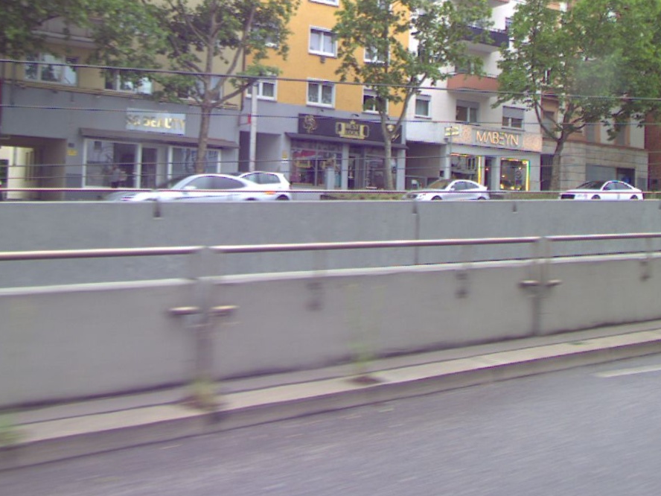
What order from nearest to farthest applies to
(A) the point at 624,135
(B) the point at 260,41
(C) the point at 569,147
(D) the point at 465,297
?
(D) the point at 465,297 < (B) the point at 260,41 < (C) the point at 569,147 < (A) the point at 624,135

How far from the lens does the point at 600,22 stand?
39819 millimetres

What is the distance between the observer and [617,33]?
38869 millimetres

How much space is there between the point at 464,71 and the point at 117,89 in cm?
2087

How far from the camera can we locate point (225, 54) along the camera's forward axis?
36.3 meters

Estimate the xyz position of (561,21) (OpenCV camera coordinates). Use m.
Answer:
(12.20, -11.62, 39.71)

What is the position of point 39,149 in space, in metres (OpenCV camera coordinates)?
(-15.11, -4.89, 36.44)

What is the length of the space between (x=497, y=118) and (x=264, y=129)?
638 inches

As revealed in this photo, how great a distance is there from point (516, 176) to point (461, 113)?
236 inches

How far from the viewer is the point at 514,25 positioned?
128 ft

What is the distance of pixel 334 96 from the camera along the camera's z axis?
4026 cm

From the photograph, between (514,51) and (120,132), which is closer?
(120,132)

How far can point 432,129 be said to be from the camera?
44371mm

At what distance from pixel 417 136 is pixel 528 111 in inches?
311

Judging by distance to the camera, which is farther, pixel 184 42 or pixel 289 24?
pixel 289 24

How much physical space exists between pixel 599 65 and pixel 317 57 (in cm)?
1423

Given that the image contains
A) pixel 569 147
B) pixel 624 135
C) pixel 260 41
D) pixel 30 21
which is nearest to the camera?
pixel 30 21

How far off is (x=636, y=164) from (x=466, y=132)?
1679 centimetres

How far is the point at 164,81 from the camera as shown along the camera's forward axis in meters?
28.5

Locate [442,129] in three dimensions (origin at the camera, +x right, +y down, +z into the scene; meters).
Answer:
(6.60, -6.83, 44.36)

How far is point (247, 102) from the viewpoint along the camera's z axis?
37.2 metres

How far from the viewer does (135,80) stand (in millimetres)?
28301

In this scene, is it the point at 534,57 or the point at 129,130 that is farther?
the point at 534,57
